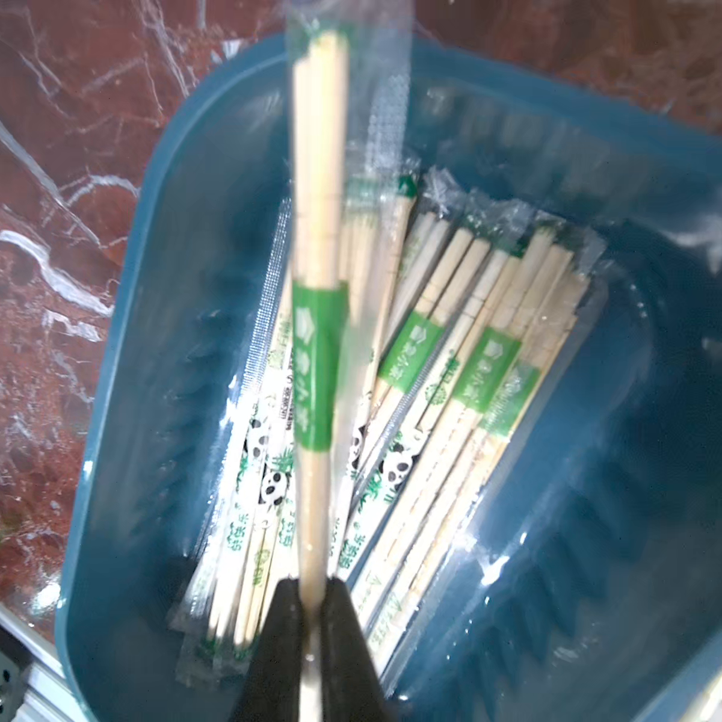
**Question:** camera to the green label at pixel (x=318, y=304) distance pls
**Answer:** Its depth is about 7.5 centimeters.

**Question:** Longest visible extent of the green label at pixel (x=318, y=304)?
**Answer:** Roughly 3.2 centimeters.

